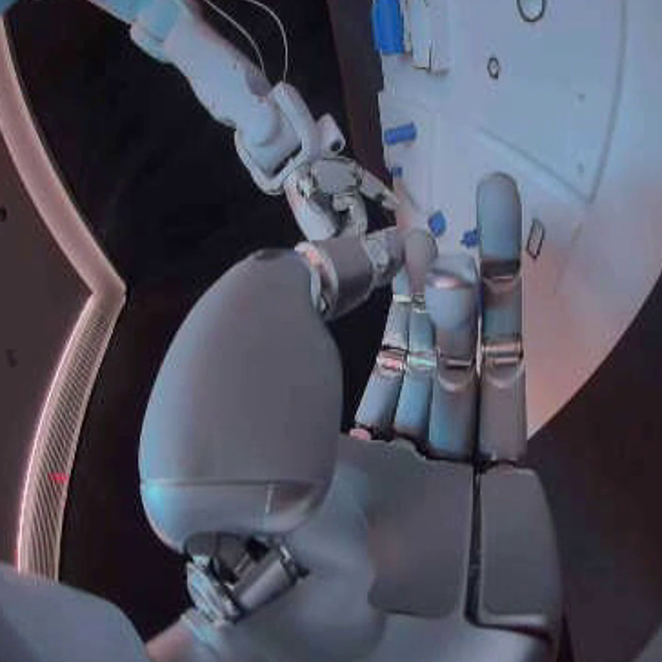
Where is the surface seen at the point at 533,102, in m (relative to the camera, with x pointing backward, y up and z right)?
(-0.088, 0.104, 0.120)

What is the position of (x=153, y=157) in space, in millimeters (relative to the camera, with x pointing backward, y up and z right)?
(-773, 550, -750)

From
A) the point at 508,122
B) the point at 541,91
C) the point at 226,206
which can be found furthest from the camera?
the point at 226,206

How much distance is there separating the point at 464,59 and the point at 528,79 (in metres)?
0.068

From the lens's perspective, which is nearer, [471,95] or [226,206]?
[471,95]

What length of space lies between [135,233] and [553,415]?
1.493 m

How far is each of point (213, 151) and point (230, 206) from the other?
0.217 meters

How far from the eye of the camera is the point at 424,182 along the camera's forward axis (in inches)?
10.86

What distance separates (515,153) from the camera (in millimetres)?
121

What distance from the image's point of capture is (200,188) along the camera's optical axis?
923 millimetres

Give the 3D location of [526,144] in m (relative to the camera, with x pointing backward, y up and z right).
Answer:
(-0.108, 0.092, 0.125)

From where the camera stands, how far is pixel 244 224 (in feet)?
3.560

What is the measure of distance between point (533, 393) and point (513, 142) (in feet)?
0.566

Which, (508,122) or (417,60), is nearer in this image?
(508,122)

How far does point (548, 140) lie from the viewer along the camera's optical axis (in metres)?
0.091

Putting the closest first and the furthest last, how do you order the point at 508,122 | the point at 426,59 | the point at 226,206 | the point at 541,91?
the point at 541,91
the point at 508,122
the point at 426,59
the point at 226,206

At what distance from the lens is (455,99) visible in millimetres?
159

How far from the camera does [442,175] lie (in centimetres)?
22.9

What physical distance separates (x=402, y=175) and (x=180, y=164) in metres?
0.963

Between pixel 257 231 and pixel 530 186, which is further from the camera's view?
pixel 257 231

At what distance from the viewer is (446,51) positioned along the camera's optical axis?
140 millimetres

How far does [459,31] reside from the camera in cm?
11.6

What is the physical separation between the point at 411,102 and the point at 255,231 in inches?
36.74
